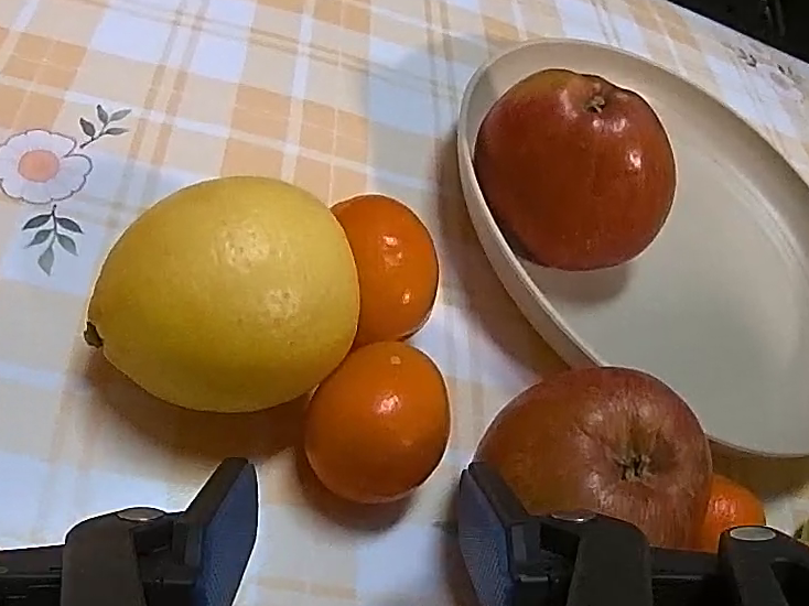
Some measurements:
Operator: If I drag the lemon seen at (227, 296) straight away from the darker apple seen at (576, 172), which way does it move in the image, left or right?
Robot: left
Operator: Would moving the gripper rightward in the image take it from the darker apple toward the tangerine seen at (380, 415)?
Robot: no
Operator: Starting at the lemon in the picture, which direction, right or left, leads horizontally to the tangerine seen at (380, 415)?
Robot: right
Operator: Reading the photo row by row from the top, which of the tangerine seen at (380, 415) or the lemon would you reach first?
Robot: the lemon
